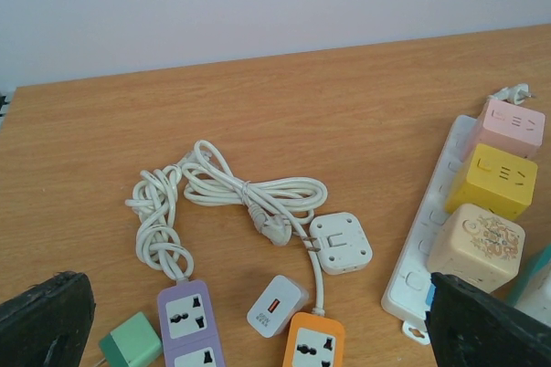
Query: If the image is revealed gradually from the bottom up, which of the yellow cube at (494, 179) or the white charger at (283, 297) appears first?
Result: the white charger
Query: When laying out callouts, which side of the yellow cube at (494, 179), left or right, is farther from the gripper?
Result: right
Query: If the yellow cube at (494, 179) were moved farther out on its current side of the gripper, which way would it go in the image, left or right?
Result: right
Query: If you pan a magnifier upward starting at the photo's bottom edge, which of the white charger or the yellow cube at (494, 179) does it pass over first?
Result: the white charger
